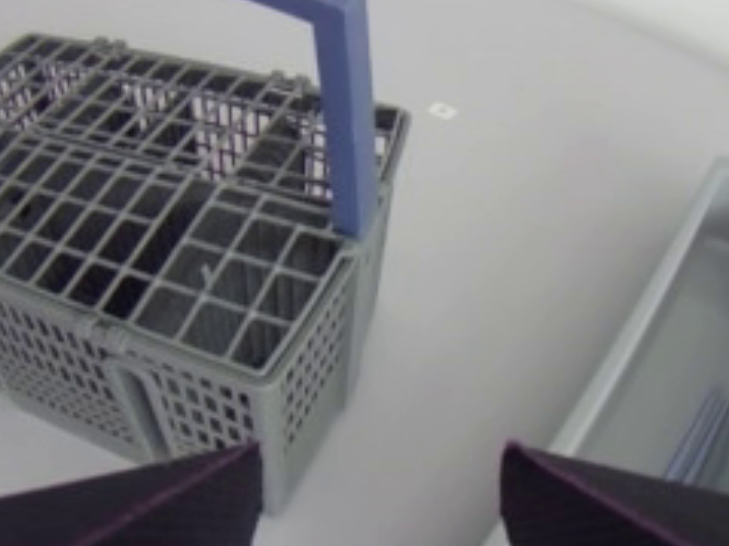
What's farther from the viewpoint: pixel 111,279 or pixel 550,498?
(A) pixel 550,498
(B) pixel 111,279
B
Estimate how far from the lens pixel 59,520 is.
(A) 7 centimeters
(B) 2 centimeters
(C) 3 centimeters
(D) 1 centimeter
A
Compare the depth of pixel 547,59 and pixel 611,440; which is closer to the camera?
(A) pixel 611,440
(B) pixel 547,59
A
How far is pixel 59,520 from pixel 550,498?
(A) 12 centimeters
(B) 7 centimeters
B
